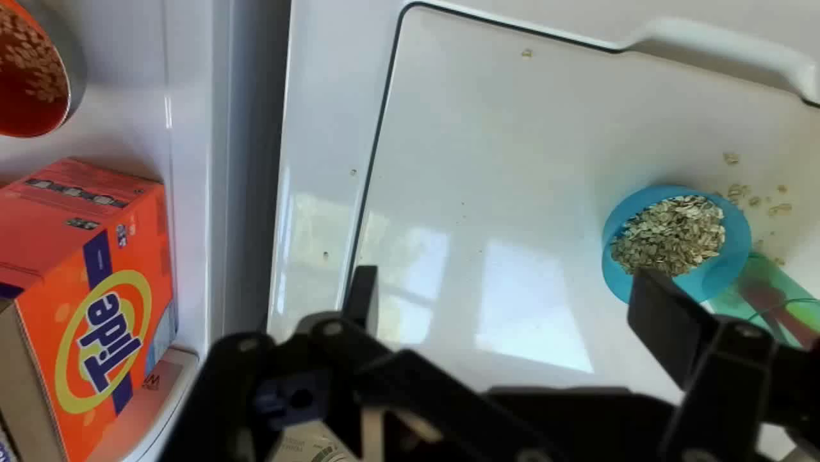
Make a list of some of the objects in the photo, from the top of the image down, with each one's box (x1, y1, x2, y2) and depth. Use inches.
1. red bowl: [0, 0, 72, 137]; 16.5 in
2. orange Tide box: [0, 158, 177, 462]; 15.5 in
3. blue bowl: [602, 185, 751, 303]; 16.6 in

